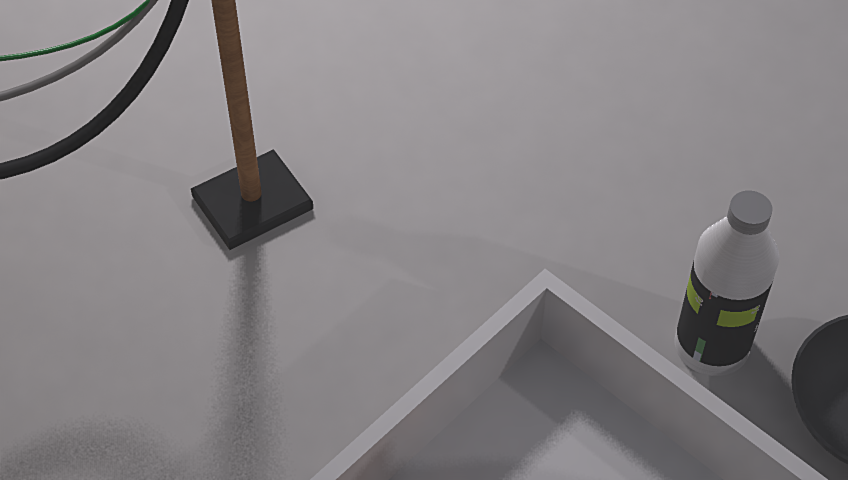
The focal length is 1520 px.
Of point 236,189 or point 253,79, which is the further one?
point 253,79

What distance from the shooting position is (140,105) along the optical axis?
1381 millimetres

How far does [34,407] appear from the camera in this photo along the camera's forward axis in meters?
1.195

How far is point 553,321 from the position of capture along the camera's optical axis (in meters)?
1.197

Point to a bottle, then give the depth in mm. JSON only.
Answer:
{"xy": [728, 288], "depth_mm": 1117}

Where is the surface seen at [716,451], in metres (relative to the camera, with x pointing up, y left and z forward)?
(-0.158, -0.218, 1.137)

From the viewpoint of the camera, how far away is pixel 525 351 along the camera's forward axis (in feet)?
4.003

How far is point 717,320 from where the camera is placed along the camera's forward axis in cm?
115.1

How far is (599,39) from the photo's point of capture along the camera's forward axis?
1431 mm

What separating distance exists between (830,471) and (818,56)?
1.428 ft

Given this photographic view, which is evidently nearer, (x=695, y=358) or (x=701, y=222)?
(x=695, y=358)

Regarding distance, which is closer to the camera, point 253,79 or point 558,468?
point 558,468

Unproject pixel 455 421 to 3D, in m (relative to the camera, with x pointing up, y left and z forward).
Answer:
(-0.141, -0.024, 1.184)

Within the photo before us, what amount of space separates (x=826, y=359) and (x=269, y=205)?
1.558ft

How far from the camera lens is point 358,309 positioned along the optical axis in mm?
1250

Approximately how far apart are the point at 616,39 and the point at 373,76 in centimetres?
23.2

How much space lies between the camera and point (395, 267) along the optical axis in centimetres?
127.5

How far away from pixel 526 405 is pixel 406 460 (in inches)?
4.19
